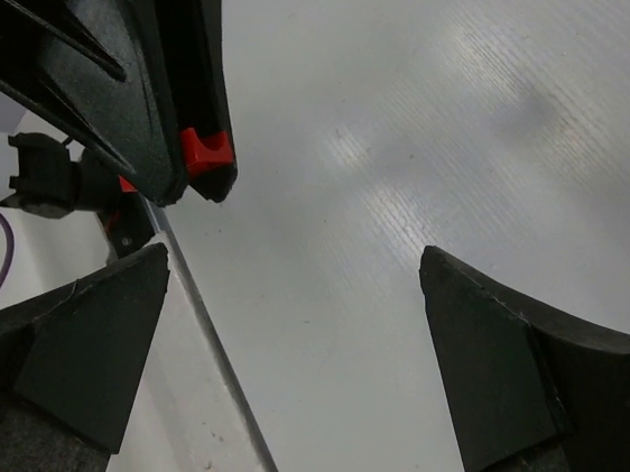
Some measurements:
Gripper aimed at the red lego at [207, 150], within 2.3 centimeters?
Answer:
No.
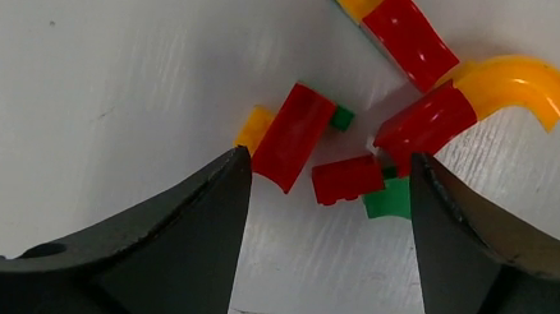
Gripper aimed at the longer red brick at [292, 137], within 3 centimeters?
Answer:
Yes.
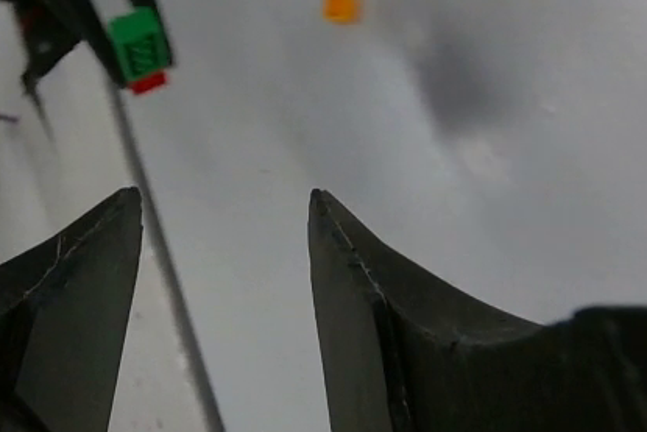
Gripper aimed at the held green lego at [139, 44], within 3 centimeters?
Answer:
No.
